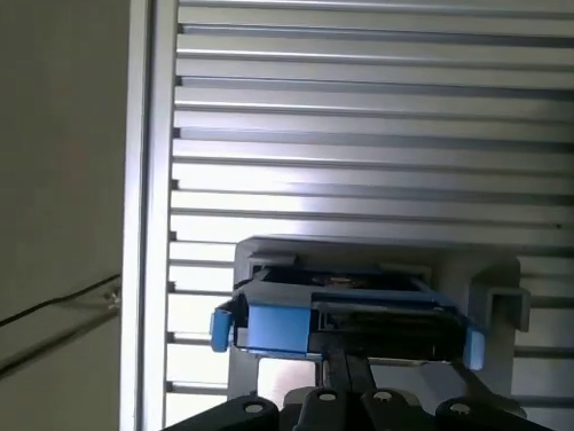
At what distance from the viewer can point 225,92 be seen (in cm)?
35.7

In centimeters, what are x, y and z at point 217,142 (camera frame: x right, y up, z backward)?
(-5.4, 5.6, -35.7)

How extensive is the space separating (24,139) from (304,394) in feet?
4.285

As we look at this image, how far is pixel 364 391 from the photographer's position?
124 mm

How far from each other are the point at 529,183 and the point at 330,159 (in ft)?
0.512

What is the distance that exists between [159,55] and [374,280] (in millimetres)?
239

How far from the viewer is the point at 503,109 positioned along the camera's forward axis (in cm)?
34.4

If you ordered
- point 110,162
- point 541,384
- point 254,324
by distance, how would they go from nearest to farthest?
1. point 254,324
2. point 541,384
3. point 110,162

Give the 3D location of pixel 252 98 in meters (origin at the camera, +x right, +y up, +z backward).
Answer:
(-0.026, 0.090, -0.355)

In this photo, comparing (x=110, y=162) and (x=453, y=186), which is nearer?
(x=453, y=186)

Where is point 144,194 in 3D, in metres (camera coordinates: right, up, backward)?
(-0.111, 0.016, -0.363)

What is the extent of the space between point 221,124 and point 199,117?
18 millimetres

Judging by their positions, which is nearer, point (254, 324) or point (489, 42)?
point (254, 324)

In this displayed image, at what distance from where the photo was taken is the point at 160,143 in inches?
14.18

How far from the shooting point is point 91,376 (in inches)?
46.95

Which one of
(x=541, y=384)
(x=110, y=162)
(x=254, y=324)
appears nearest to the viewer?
(x=254, y=324)

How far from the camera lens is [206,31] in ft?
1.181

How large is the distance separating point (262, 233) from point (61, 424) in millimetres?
1162

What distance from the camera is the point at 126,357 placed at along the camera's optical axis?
35.7 cm

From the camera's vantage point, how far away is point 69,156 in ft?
3.938

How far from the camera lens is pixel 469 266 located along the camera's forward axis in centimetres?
34.1

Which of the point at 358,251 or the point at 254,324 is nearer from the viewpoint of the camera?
the point at 254,324

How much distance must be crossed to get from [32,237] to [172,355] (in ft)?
3.341
